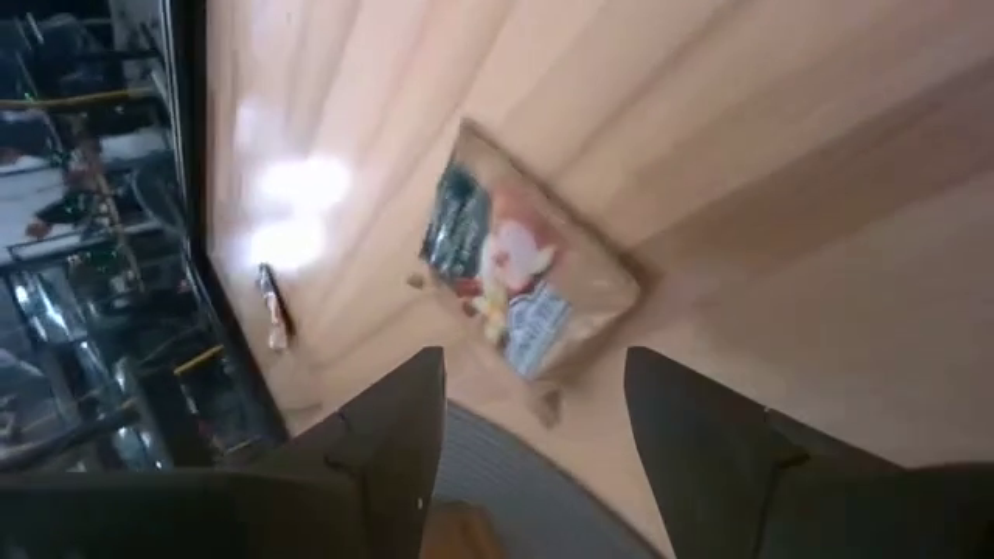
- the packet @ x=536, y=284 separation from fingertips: 3cm
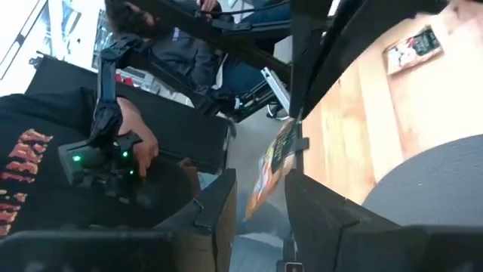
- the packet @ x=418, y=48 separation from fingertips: 41cm
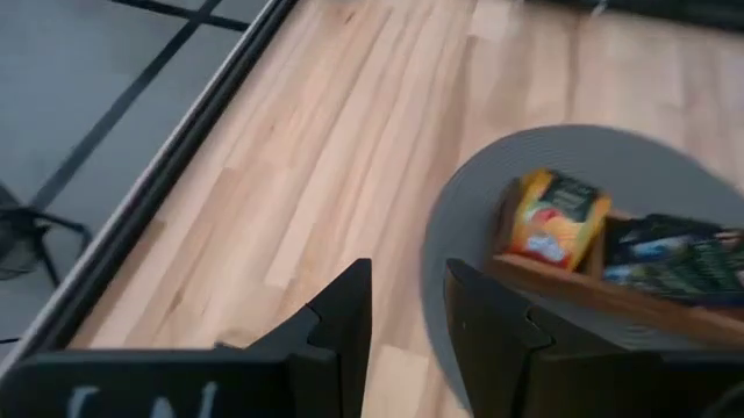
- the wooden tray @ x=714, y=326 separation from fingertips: 32cm
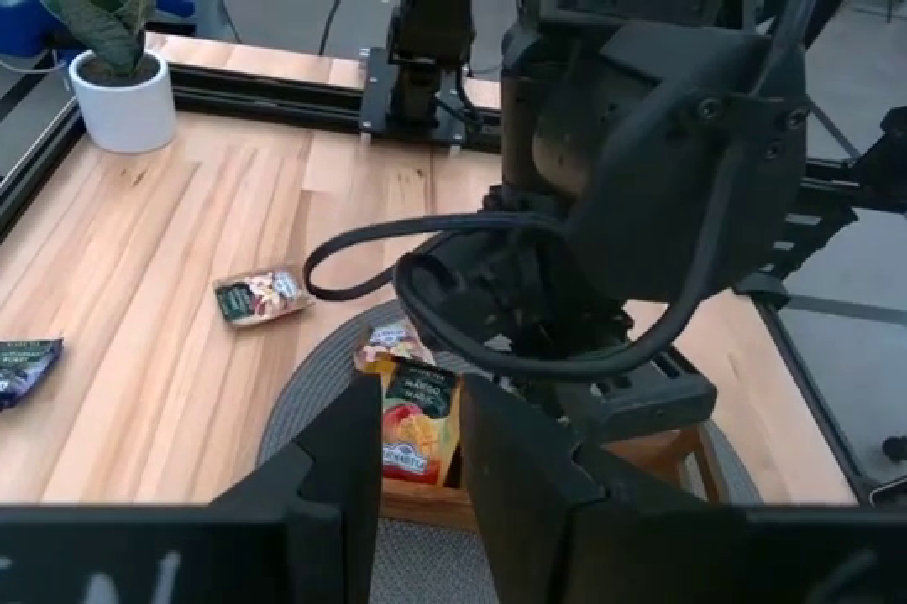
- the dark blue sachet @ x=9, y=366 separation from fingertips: 40cm
